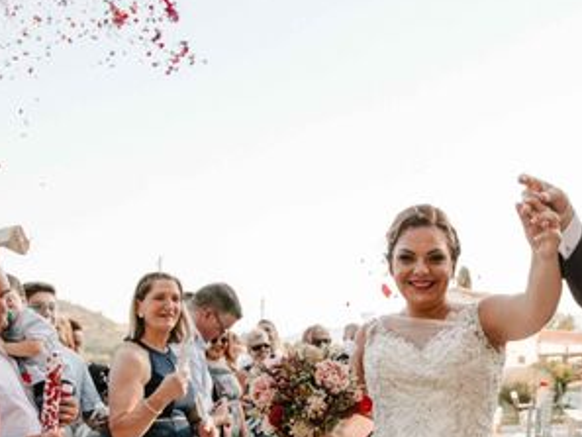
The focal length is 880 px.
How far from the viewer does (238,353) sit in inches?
333

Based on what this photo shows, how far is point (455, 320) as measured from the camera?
3.87 m

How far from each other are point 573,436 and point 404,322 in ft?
58.9

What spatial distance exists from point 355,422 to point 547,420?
1424 cm

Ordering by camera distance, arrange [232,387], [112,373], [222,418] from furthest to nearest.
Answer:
[232,387] > [222,418] > [112,373]

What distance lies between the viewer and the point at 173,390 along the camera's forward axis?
483cm

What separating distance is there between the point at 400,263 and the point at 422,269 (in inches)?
4.4

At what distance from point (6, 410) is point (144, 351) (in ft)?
2.57

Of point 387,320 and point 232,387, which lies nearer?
point 387,320

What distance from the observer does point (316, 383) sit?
4018mm

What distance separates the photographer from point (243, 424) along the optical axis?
8392mm

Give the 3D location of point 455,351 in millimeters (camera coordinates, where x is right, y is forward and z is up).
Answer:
(697, 3672, -565)

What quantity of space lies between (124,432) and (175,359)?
604 mm

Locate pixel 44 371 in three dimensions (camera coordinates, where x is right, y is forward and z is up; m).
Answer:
(-1.59, 5.95, -1.00)

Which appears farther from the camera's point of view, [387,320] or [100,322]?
[100,322]

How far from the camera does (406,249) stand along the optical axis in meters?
3.94

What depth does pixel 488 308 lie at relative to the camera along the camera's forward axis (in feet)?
12.3

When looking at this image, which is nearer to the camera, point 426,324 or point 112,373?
point 426,324

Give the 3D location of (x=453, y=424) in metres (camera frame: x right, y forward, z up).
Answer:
(0.68, 3.63, -0.87)

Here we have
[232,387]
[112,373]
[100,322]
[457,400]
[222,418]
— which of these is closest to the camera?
[457,400]

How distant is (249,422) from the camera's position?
376 inches

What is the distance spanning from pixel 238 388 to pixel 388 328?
415 cm

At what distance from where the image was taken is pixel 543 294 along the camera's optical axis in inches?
133
